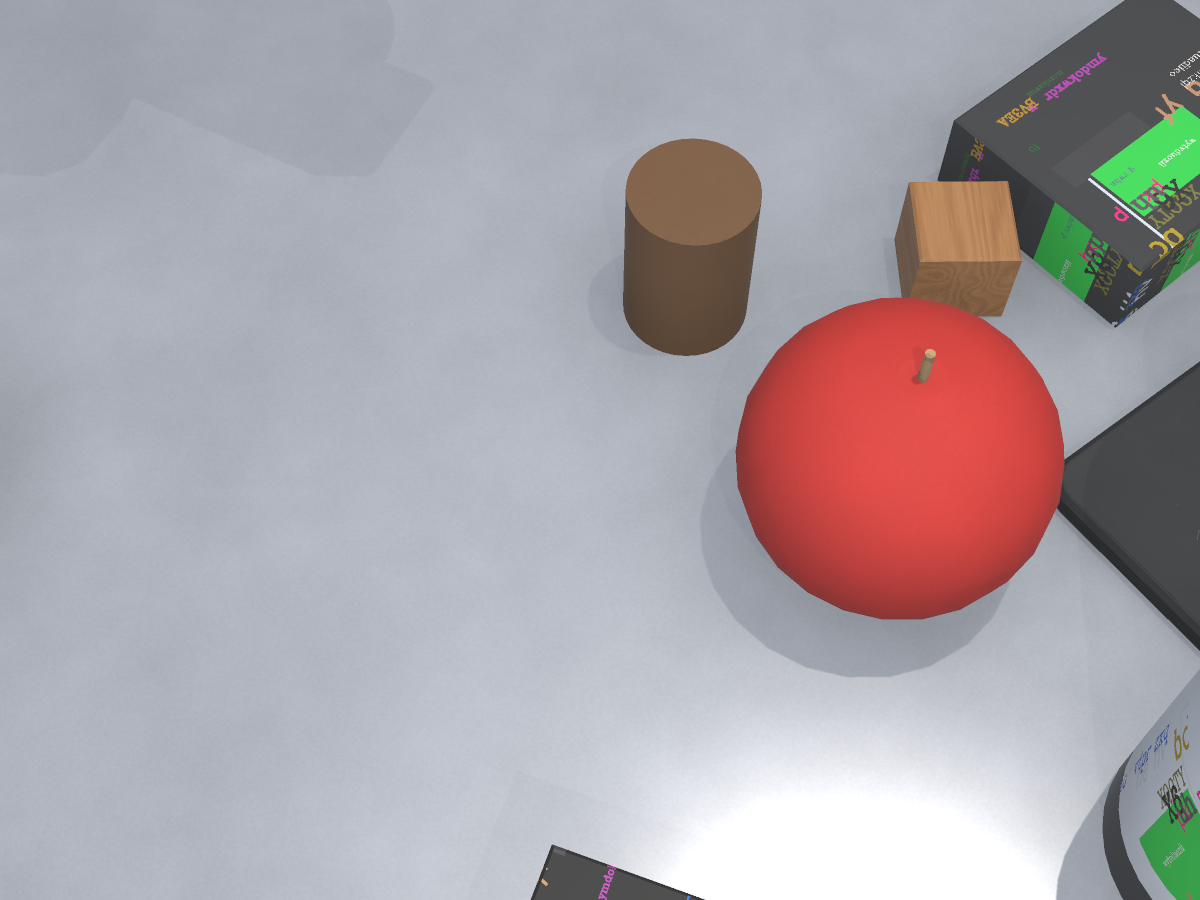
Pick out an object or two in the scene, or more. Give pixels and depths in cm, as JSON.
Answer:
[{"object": "cube", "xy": [958, 245], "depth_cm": 45.6}]

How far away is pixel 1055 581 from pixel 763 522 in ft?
0.297

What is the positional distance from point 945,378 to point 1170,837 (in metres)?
0.113

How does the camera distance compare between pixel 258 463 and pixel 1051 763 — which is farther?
pixel 258 463

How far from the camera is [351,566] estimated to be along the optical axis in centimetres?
43.7

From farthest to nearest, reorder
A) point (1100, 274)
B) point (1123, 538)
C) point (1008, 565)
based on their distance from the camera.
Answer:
point (1100, 274), point (1123, 538), point (1008, 565)

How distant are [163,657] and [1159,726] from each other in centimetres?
24.5

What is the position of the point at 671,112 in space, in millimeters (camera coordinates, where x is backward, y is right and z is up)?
(-518, 23, 107)

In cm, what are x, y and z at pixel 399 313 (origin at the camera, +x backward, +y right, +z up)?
(-47.9, -5.9, 4.0)

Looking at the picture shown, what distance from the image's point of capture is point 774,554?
0.402 m

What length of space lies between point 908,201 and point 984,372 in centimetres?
10.2

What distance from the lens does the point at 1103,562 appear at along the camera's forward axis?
0.438 meters

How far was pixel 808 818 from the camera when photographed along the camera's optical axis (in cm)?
40.3

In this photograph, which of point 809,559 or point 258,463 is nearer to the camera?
point 809,559

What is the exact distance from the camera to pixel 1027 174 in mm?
468

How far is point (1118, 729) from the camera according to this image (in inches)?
16.32

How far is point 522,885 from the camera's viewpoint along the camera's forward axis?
394mm

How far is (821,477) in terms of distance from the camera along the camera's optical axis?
1.245 feet
